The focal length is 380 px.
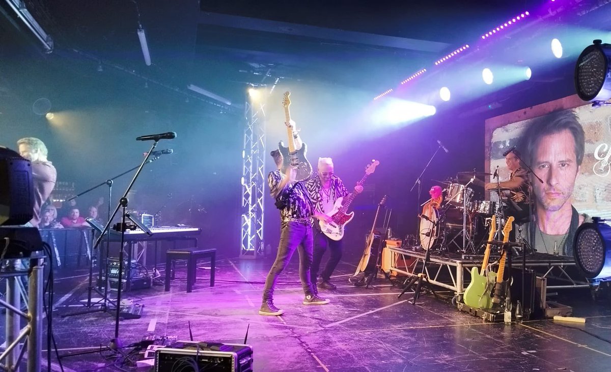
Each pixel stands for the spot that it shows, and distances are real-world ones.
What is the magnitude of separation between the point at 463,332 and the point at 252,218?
7.37 metres

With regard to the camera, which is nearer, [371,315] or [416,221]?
[371,315]

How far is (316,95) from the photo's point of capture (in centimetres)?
1184

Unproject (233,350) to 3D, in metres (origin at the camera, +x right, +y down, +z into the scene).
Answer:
(-0.45, 1.03, 2.38)

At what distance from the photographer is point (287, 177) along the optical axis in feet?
15.4

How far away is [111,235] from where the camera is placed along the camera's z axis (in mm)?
5688

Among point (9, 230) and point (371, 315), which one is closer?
point (9, 230)

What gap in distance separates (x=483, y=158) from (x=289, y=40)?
5704mm

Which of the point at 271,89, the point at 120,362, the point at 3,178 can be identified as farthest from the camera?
the point at 271,89

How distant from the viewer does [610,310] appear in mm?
5586

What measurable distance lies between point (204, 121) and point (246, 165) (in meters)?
2.87

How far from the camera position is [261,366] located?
124 inches

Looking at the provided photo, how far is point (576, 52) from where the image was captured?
5.96m

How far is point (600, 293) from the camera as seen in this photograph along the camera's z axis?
252 inches

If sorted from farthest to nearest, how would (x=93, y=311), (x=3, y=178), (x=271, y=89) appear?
(x=271, y=89) > (x=93, y=311) > (x=3, y=178)

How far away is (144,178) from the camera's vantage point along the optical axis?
11664 millimetres

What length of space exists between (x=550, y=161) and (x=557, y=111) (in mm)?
1006

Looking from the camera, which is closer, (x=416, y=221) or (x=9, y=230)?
(x=9, y=230)

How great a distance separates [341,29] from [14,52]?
253 inches

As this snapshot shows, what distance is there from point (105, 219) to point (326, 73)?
7.30m

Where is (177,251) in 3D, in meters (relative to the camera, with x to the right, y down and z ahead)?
(-2.07, 1.06, 6.13)

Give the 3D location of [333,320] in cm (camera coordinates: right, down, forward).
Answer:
(34, 164, 463)

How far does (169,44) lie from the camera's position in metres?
8.48
